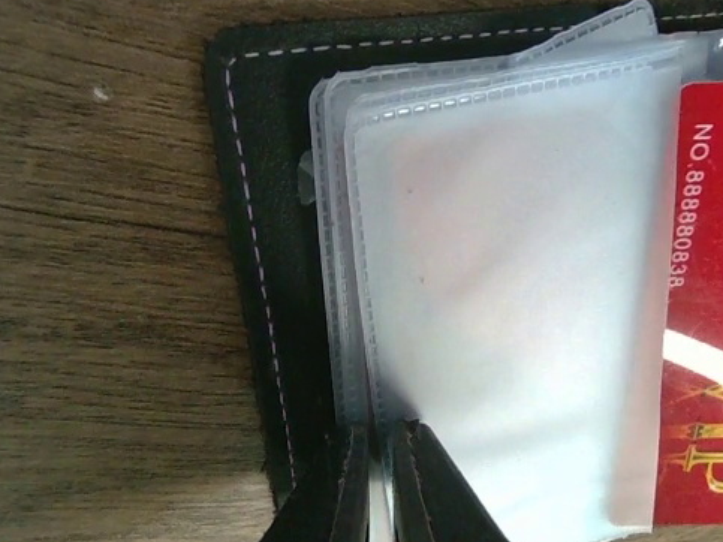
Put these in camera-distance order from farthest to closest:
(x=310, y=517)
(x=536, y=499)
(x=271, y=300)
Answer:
(x=536, y=499) > (x=271, y=300) > (x=310, y=517)

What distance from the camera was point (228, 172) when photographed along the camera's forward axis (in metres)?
0.079

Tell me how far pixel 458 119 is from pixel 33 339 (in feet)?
0.212

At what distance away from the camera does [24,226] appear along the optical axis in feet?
0.245

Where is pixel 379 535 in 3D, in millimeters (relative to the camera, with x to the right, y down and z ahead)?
(3, 45, 101)

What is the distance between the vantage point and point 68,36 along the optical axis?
6.8 centimetres

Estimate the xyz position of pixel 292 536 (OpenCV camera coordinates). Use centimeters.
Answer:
(-0.7, 2.7, 6.2)

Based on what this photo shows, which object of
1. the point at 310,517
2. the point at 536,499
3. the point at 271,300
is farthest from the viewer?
the point at 536,499

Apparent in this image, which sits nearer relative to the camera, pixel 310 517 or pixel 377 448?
pixel 310 517

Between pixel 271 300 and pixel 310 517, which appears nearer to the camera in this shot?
pixel 310 517

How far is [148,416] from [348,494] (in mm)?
35

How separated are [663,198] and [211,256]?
7.0cm

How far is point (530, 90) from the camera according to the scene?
80mm

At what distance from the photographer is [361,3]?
0.253 ft

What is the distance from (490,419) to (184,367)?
5.0 centimetres

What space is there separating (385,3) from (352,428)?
0.062 m

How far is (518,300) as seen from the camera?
92mm

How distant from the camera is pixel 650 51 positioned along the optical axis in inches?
3.29

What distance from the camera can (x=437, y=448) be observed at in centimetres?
8.3

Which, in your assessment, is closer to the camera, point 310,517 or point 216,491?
point 310,517

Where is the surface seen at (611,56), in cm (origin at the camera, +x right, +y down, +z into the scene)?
(3.6, -3.1, 8.2)

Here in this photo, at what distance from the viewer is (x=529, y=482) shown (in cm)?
10.7
